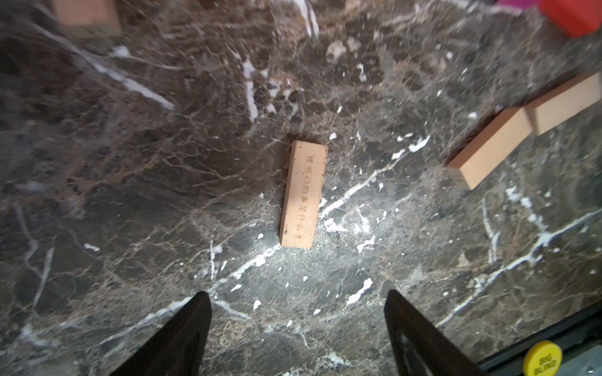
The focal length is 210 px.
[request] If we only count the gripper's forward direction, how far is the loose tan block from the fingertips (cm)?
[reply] Along where the gripper points, the separation between its tips and the loose tan block is 7.3 centimetres.
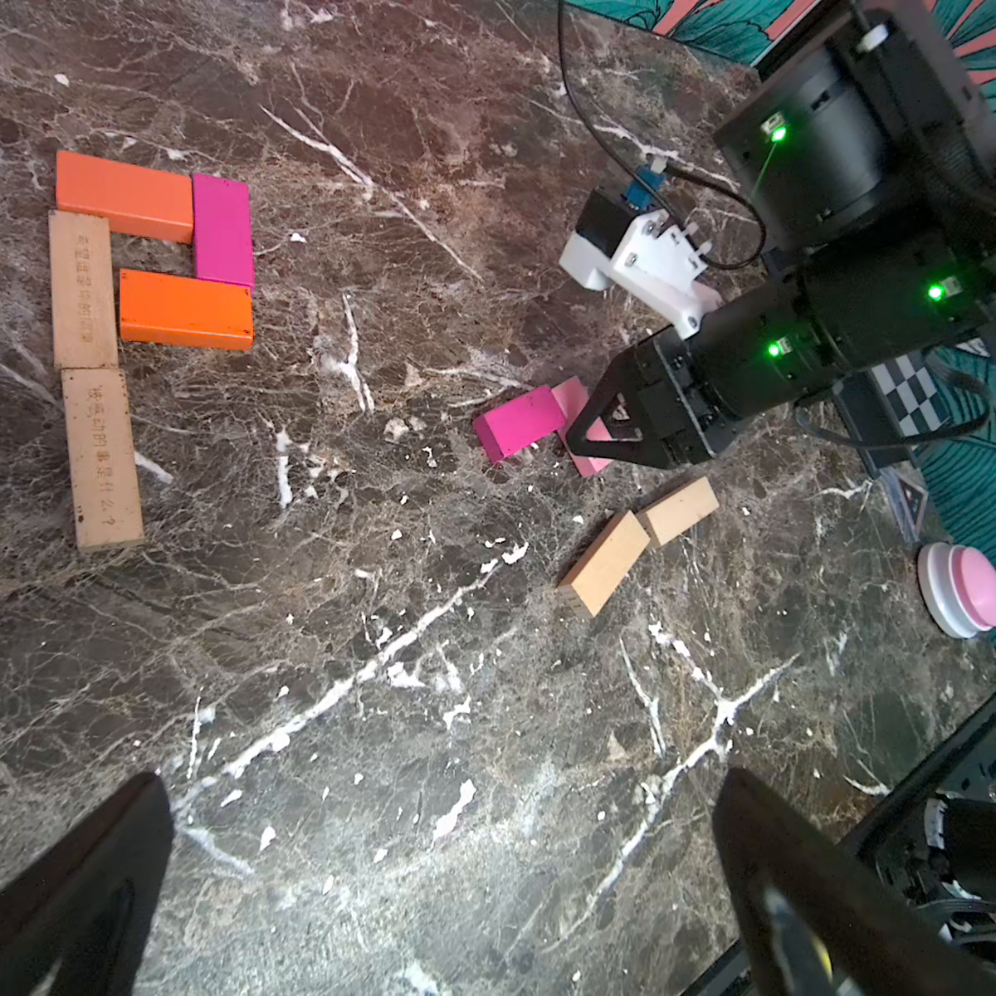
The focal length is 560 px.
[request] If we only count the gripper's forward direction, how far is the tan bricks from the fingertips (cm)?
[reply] Along where the gripper points, the separation between its tips and the tan bricks is 20.5 centimetres.
